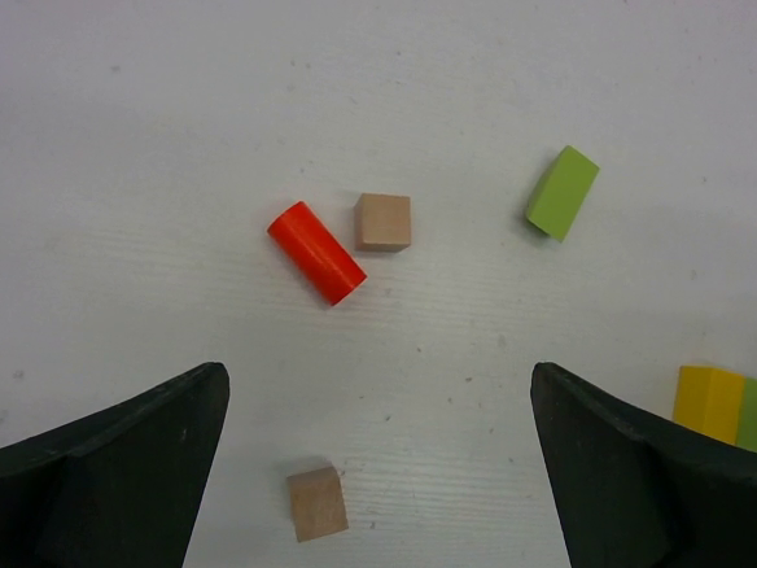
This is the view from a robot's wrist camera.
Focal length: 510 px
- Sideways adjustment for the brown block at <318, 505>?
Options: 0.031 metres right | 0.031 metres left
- 0.031 metres left
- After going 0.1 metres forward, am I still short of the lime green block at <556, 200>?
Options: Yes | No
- Yes
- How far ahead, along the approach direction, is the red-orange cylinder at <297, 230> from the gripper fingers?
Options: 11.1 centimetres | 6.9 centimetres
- 11.1 centimetres
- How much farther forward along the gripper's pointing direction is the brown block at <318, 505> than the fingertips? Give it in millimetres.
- 9 millimetres
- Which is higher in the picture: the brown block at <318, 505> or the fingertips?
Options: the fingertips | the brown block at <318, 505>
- the fingertips
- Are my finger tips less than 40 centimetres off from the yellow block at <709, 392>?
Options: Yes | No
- Yes
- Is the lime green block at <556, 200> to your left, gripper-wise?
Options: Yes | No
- No
